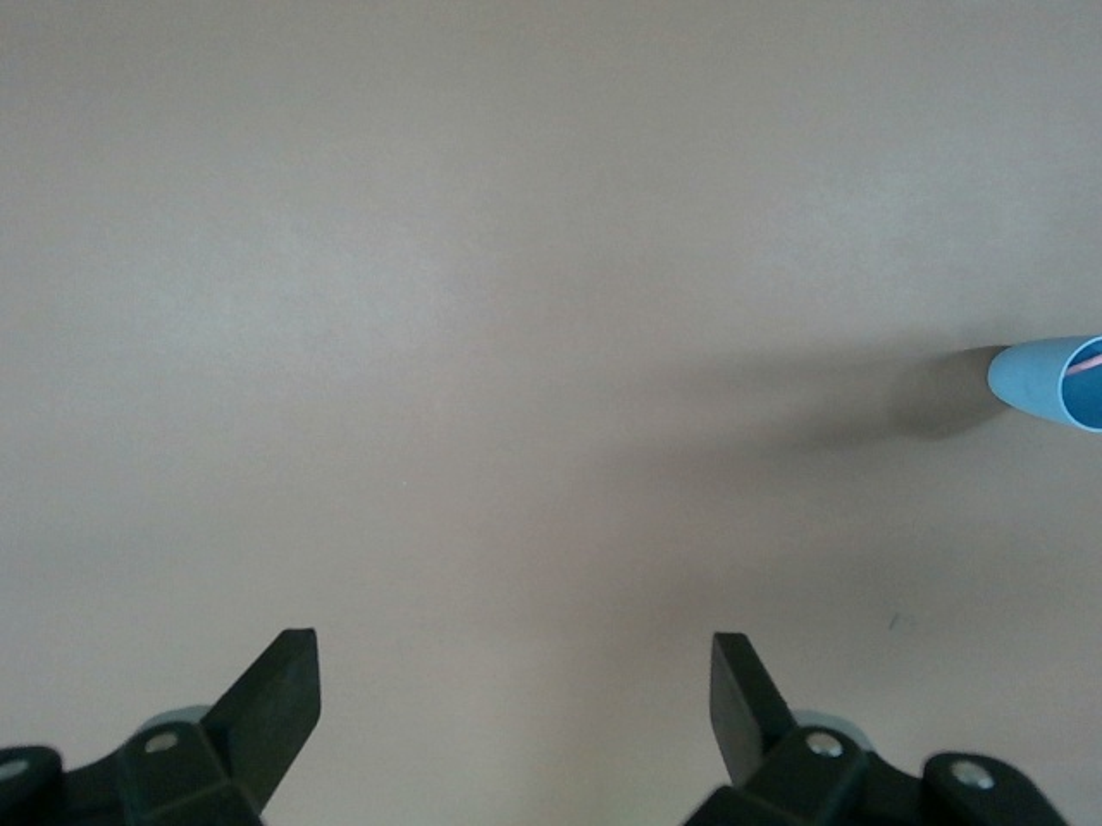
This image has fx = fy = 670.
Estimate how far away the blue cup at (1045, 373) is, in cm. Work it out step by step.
Real size: about 6.8 cm
Endpoints: (1045, 339), (1045, 417)
Size in the image = 417 - 339 = 78 px
Depth = focal length * real size / size in the image = 670 * 6.8 / 78 = 58.4 cm
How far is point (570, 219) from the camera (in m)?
0.59
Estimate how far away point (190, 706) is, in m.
0.65
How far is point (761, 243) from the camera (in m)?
0.60
